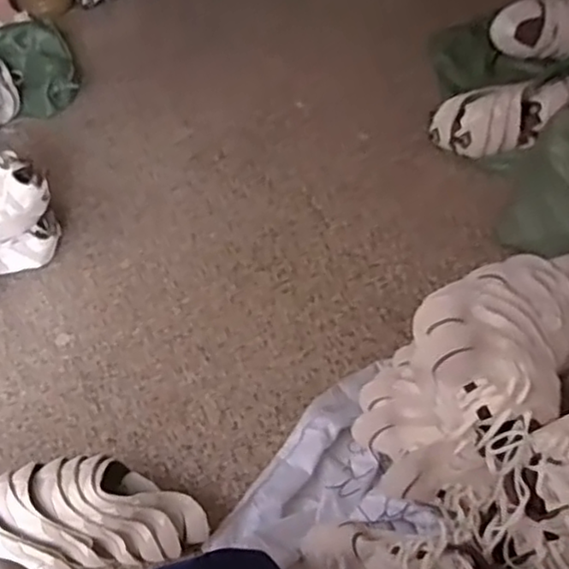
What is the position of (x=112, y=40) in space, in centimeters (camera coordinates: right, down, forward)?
(-55.1, -72.1, 222.2)

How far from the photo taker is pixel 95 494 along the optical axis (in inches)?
35.59

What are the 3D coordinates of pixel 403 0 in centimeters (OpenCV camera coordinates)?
(30.1, -78.7, 235.4)

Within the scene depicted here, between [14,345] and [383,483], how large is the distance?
30.10 inches

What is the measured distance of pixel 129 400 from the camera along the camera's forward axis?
1211 mm

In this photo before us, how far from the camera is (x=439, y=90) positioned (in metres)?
1.938

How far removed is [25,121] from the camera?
1.890 m

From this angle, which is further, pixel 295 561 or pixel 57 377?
pixel 57 377

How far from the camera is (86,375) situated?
4.105 feet

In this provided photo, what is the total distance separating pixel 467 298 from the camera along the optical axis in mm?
1018

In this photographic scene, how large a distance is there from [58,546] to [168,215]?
879 millimetres

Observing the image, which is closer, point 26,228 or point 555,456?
point 555,456

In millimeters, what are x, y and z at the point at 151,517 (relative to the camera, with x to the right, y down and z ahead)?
(-195, 344, 943)

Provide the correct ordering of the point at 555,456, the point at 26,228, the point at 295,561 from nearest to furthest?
the point at 555,456 < the point at 295,561 < the point at 26,228

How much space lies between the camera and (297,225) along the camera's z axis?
5.191 ft

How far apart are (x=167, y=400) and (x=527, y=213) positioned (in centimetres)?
76.9

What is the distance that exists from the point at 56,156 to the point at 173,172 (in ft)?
1.058

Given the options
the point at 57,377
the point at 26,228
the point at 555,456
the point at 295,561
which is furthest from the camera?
the point at 26,228

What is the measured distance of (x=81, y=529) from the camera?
0.916 meters

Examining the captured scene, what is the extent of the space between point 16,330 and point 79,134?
70.3cm

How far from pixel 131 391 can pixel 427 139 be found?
941 millimetres

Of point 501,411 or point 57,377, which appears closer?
point 501,411

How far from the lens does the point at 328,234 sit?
1558 mm
